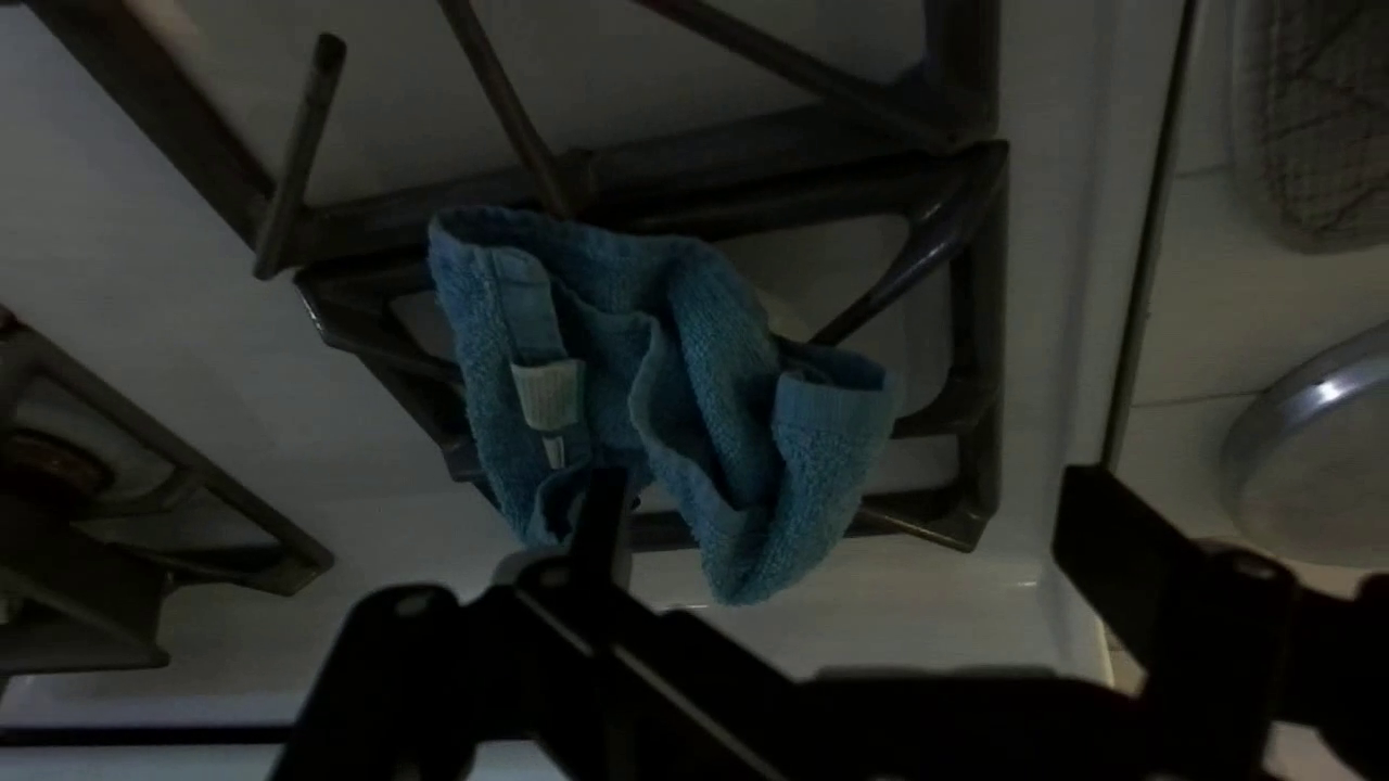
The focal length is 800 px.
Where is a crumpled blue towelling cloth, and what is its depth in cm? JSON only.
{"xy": [716, 413], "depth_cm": 25.3}
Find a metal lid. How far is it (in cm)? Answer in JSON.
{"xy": [1319, 468], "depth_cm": 33.7}
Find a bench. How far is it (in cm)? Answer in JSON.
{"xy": [1206, 315], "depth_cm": 28.9}
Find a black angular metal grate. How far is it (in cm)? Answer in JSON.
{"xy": [802, 192], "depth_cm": 25.6}
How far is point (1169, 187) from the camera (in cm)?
25.3
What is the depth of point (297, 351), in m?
0.362
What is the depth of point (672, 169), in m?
0.257
